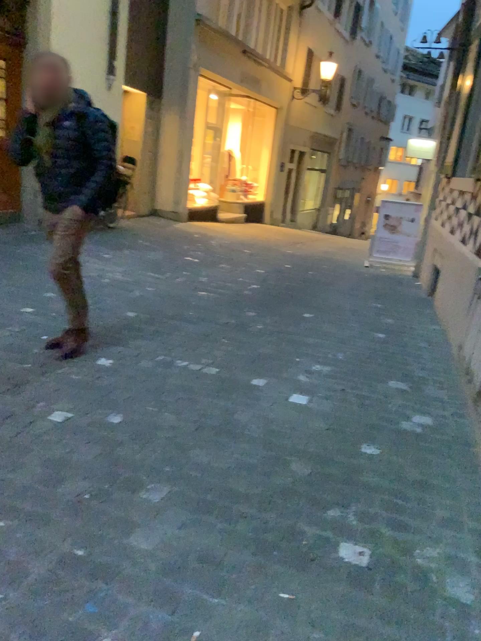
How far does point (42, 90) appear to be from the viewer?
2891 millimetres

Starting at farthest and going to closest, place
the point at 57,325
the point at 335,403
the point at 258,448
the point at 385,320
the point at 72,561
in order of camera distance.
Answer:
the point at 385,320
the point at 57,325
the point at 335,403
the point at 258,448
the point at 72,561

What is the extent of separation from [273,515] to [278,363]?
157cm

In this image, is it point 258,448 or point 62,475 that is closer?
point 62,475

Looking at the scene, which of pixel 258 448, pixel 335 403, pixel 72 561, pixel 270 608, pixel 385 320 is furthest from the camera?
pixel 385 320

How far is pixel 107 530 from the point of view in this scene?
180cm

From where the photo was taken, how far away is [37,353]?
10.6 ft

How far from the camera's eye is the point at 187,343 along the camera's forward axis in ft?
12.0

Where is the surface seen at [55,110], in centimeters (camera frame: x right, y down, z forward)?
(-101, -112, 293)

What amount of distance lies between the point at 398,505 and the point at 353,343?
6.58 ft

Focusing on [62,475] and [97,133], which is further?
[97,133]

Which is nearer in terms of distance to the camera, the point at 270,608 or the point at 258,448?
the point at 270,608

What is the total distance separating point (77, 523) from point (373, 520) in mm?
1065

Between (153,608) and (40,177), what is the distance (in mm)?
2406

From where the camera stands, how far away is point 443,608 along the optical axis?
162 centimetres

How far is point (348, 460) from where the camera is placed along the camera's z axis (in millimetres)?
2385

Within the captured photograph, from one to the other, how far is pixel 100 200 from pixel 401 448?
2.13m

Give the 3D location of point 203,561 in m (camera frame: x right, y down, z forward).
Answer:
(-0.12, 0.79, 1.70)

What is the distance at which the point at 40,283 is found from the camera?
466 centimetres

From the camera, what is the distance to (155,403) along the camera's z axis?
276 cm

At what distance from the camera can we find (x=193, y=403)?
9.20ft

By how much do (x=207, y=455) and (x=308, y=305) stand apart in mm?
2836

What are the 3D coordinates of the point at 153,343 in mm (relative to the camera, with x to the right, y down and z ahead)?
(-584, 199, 3590)
